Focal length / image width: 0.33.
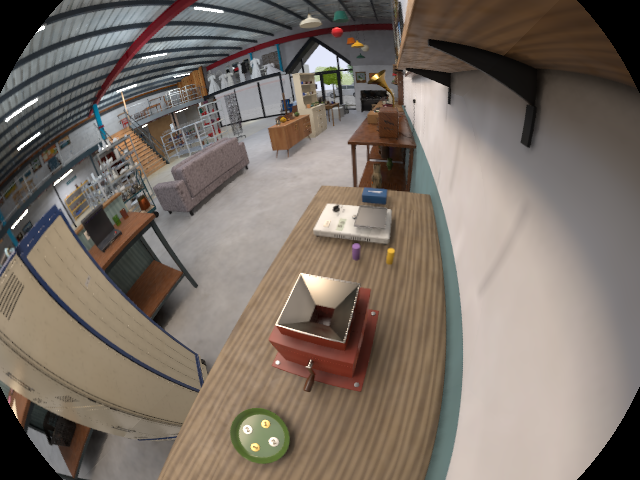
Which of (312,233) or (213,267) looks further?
(213,267)

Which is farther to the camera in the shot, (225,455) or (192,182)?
(192,182)

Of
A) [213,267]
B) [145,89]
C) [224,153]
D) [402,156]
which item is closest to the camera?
[213,267]

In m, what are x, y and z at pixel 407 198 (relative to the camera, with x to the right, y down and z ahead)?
(0.447, -0.212, 1.007)

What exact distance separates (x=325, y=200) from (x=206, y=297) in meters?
1.524

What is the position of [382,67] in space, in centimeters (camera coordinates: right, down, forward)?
(301.9, -833.2, 754.9)

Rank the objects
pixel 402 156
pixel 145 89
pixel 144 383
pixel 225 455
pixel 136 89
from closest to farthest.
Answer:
pixel 225 455 < pixel 144 383 < pixel 402 156 < pixel 136 89 < pixel 145 89

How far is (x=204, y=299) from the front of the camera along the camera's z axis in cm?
176.6

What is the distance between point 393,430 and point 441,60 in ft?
2.732

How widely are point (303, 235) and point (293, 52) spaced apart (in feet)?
40.239

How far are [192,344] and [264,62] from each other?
13.253 meters

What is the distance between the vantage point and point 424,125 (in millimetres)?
1208

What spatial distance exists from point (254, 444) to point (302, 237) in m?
0.744

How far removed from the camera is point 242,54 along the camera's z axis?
8.293m

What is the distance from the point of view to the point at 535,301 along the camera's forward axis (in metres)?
0.165

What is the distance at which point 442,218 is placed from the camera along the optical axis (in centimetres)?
74.4

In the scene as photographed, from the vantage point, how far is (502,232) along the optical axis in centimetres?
28.5

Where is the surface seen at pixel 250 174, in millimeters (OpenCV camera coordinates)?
(-1395, -1315, 3964)

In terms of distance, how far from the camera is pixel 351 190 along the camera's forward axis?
1120 millimetres

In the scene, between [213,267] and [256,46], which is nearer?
[213,267]

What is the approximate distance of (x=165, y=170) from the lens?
6.275 metres

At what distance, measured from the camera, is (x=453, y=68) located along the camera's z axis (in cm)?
36.8

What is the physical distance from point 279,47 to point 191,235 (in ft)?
38.059
